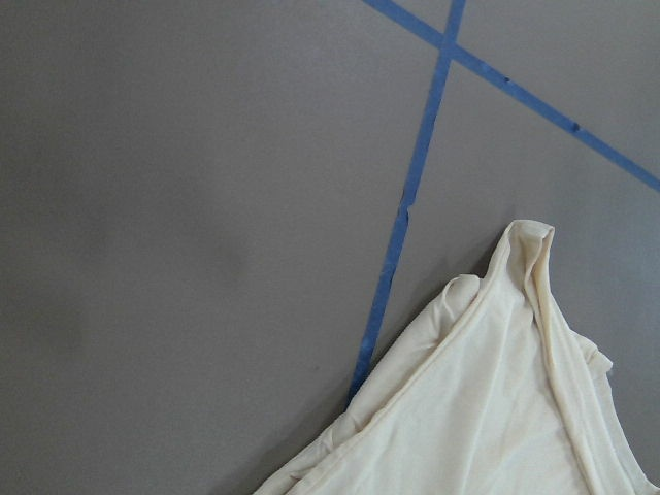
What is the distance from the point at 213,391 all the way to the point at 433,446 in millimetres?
129

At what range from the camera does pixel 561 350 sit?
0.333 meters

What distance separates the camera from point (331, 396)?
26.0 cm

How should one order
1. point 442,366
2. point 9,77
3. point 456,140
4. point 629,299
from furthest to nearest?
point 629,299 > point 456,140 > point 442,366 > point 9,77

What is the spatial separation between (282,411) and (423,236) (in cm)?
12.7

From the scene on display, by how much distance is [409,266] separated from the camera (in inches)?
11.07

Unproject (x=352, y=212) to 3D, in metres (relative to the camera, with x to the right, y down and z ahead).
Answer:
(0.012, -0.020, 0.261)

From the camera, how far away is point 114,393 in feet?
0.684

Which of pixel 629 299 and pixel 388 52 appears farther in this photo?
pixel 629 299

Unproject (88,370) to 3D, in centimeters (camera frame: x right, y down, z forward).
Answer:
(-10.3, 5.1, 20.3)

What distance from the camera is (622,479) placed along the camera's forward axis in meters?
0.376

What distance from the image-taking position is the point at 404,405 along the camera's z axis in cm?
25.6

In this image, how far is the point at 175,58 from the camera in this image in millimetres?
215

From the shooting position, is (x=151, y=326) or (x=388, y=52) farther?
(x=388, y=52)

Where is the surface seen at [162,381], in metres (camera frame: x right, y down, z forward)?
(-0.076, 0.059, 0.218)

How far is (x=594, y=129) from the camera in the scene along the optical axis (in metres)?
0.353

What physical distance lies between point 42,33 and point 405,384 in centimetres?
23.1

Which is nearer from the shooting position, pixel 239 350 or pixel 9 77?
pixel 9 77

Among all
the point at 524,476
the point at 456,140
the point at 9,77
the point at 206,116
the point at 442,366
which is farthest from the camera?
the point at 524,476

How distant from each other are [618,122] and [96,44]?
14.15 inches

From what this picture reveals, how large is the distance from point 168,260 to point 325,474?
0.419 ft

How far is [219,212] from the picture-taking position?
0.227 metres

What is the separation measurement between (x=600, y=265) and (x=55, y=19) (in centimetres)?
37.7
